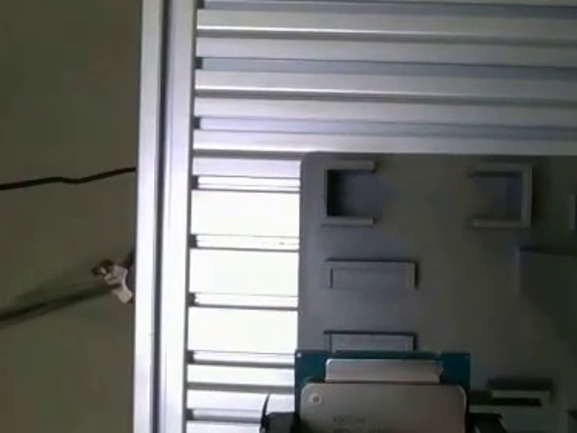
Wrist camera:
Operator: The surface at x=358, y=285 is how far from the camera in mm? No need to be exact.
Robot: roughly 389 mm
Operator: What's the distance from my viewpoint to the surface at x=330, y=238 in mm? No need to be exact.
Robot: roughly 399 mm
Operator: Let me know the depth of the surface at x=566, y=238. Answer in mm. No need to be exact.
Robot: roughly 383 mm
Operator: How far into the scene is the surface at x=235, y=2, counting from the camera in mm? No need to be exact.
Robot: roughly 418 mm
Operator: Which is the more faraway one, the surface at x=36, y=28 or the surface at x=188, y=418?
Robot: the surface at x=36, y=28
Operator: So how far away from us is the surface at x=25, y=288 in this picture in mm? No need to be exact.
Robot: roughly 1303 mm
